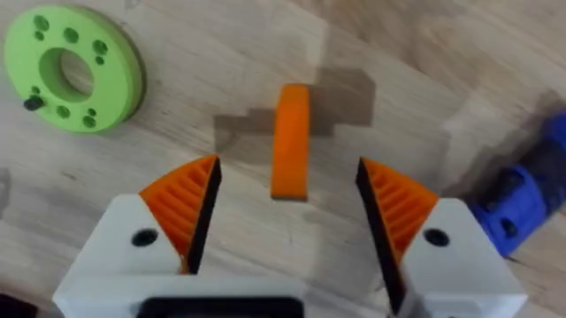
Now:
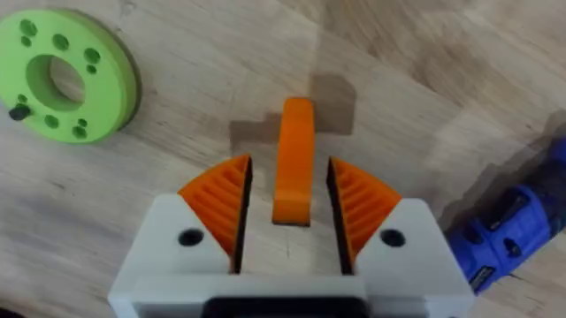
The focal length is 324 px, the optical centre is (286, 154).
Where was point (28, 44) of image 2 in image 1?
[41, 38]
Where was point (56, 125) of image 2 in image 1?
[67, 115]
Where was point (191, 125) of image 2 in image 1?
[194, 114]
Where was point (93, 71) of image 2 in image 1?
[101, 62]
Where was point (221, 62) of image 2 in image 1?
[221, 52]
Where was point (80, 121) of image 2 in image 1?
[89, 111]
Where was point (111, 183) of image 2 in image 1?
[119, 172]
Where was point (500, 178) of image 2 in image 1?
[495, 161]
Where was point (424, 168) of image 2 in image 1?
[420, 152]
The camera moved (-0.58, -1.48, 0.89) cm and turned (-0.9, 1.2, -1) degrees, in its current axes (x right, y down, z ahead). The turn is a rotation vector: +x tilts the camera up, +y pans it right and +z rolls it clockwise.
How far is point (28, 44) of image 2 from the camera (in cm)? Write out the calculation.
Same point in image 1: (41, 38)
Lens distortion: small
Corrected for the turn = (41, 38) rotated by (0.9, -1.2, 1) degrees = (31, 26)
Disparity in y = 26 − 44 = -18 px
Pixels from centre = 26 − 154 = -128 px
Depth = (focal length × move down − pixels from centre × move ahead) ÷ disparity = (324 × (-1.48) − (-128) × 0.89) ÷ (-18) = (-479.52 − (-113.92)) ÷ (-18) = -365.6 ÷ (-18) = 20.3 cm
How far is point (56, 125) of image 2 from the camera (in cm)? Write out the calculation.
Same point in image 1: (67, 115)
Lens distortion: small
Corrected for the turn = (67, 115) rotated by (0.9, -1.2, 1) degrees = (57, 105)
Disparity in y = 105 − 125 = -20 px
Pixels from centre = 105 − 154 = -49 px
Depth = (focal length × move down − pixels from centre × move ahead) ÷ disparity = (324 × (-1.48) − (-49) × 0.89) ÷ (-20) = (-479.52 − (-43.61)) ÷ (-20) = -435.91 ÷ (-20) = 21.8 cm
